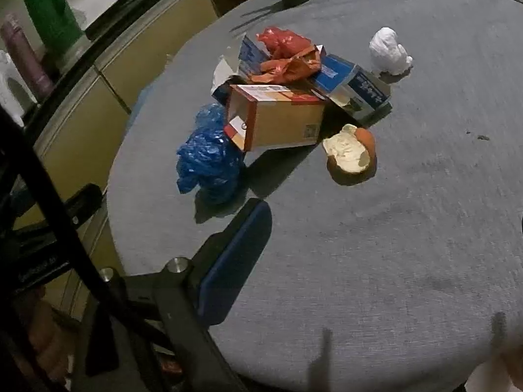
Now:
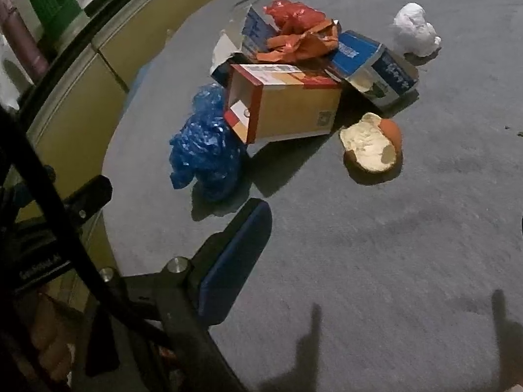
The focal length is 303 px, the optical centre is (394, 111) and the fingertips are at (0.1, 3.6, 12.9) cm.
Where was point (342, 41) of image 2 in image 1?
[324, 63]
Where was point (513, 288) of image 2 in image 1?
[476, 270]
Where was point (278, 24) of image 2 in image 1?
[270, 50]
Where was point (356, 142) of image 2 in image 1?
[337, 149]
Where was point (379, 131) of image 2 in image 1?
[356, 140]
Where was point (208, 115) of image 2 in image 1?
[210, 129]
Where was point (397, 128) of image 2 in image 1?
[371, 136]
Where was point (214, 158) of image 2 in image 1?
[216, 165]
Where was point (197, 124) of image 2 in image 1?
[200, 137]
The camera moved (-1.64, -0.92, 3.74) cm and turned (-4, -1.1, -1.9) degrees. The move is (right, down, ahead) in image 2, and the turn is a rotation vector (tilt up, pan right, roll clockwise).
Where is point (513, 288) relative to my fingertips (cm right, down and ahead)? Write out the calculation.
In image 1: (476, 270)
Lens distortion: too large to triangulate
Depth ~ 14.7 cm
Right of the camera ~ 7.1 cm
Down from the camera ~ 10.5 cm
Offset = (right, down, depth) - fingertips = (7.1, 10.5, 14.7) - (0.1, 3.6, 12.9) = (7.0, 6.9, 1.8) cm
Between the fingers? no
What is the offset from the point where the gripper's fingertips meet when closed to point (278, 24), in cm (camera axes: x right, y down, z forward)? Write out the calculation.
In image 1: (270, 50)
Lens distortion: too large to triangulate
Depth ~ 29.7 cm
Right of the camera ~ -12.3 cm
Down from the camera ~ -9.4 cm
Offset = (right, down, depth) - fingertips = (-12.3, -9.4, 29.7) - (0.1, 3.6, 12.9) = (-12.4, -13.0, 16.8) cm
Between the fingers? no
